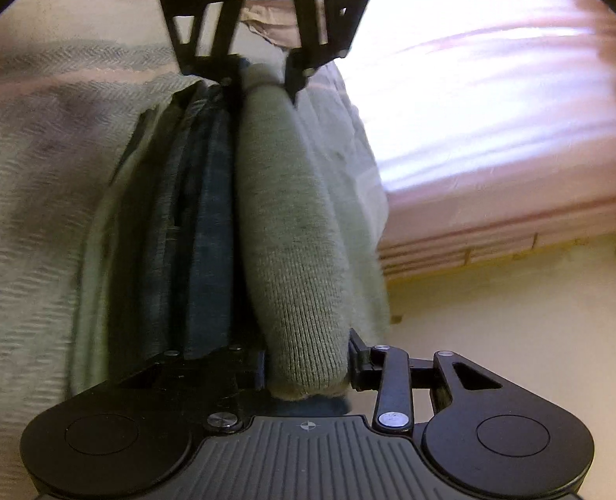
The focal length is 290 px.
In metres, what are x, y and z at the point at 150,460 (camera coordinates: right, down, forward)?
(-0.029, 0.039, 0.038)

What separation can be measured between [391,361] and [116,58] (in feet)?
1.395

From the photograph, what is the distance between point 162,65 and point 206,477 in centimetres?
45.9

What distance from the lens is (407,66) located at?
1305mm

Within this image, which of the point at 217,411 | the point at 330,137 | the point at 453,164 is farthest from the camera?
the point at 453,164

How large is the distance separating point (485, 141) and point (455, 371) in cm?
175.1

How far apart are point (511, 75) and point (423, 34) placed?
1.711 ft

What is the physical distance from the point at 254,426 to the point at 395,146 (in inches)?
70.38

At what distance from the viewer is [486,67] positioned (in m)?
1.120

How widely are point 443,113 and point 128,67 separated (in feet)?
5.207

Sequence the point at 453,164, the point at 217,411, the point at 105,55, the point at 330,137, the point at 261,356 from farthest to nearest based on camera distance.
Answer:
the point at 453,164 > the point at 330,137 > the point at 105,55 > the point at 261,356 > the point at 217,411

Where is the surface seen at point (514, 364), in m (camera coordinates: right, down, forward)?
(1.001, 0.534, 1.070)

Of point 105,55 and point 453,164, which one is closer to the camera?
point 105,55

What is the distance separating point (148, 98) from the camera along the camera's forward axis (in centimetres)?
29.0

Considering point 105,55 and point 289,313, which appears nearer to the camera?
point 289,313

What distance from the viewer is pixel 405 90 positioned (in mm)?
1396

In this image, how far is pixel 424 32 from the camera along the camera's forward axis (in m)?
1.144

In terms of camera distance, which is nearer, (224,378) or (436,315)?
(224,378)

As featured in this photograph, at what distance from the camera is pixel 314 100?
74.2 cm

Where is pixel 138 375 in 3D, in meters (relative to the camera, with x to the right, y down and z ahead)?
(-0.050, 0.036, 0.070)

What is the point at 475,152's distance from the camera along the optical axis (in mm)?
1438

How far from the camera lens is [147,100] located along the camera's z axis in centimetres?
28.9

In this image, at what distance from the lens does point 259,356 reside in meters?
0.094
